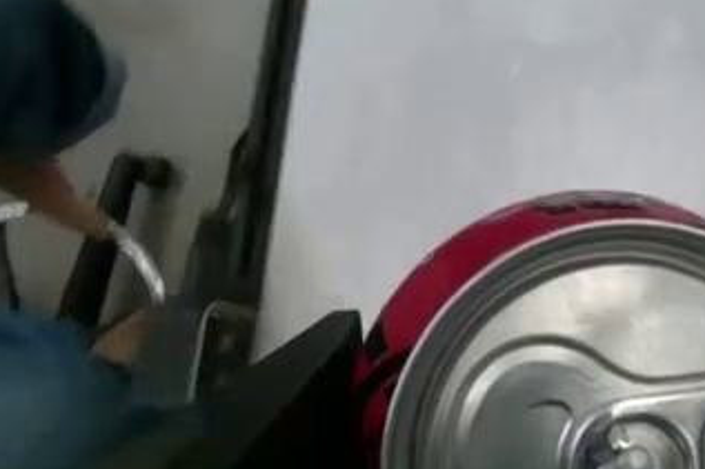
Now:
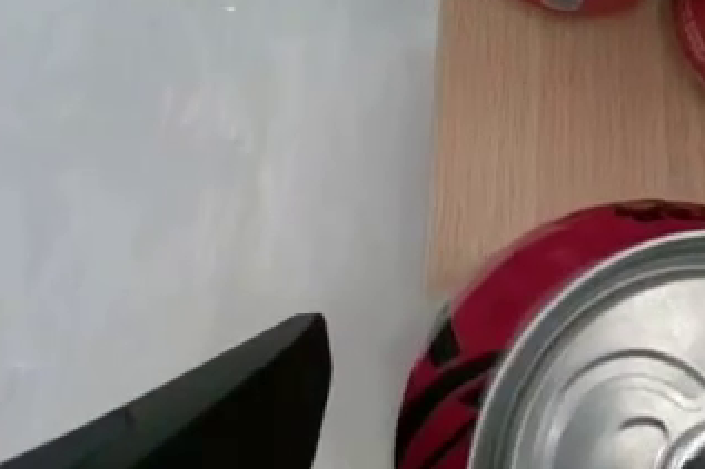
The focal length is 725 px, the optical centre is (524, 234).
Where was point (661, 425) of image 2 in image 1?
moved
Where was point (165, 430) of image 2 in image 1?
on the gripper
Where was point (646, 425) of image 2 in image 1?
moved
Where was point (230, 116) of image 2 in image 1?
[638, 169]
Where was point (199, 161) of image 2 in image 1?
hidden
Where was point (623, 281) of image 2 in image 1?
moved
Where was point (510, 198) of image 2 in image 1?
out of view
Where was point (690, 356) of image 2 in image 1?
moved
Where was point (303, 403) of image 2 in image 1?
on the gripper
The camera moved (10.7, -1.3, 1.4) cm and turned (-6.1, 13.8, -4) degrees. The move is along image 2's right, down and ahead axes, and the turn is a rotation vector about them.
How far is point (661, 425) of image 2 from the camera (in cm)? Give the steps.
Same point in image 1: it moved, so can't triangulate
Depth ~ 7.1 cm
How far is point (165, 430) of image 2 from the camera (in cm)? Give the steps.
Same point in image 1: it moves with the camera, so can't triangulate
Depth ~ 6.7 cm
